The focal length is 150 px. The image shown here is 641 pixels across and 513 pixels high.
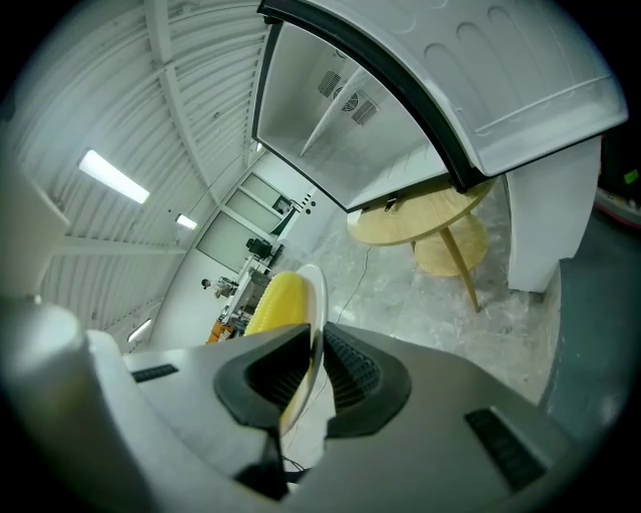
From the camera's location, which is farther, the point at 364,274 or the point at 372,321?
the point at 364,274

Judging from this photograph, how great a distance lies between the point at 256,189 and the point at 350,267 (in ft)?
14.83

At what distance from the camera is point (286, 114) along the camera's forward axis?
0.42 meters

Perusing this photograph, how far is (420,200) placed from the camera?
33.1 cm

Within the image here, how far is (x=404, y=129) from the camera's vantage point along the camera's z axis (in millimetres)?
351

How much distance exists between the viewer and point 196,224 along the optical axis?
3372mm

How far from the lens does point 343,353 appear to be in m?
0.08

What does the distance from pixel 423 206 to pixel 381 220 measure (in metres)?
0.13

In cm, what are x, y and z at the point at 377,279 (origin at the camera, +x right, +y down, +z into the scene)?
(47.7, 21.1, 122.9)

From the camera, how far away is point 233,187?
438.9 cm

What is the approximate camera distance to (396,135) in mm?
384

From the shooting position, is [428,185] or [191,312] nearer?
[428,185]

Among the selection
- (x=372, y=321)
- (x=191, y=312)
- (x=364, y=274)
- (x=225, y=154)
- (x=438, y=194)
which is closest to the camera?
(x=438, y=194)

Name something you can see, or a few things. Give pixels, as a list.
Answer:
- corn (274, 302)
- plate (316, 311)

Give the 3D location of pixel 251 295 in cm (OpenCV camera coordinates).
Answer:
(-99.9, 59.4, 204.6)

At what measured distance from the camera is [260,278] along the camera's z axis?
2.51 m

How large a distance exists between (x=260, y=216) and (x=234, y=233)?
102.3 cm

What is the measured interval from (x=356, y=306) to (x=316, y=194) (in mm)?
2315
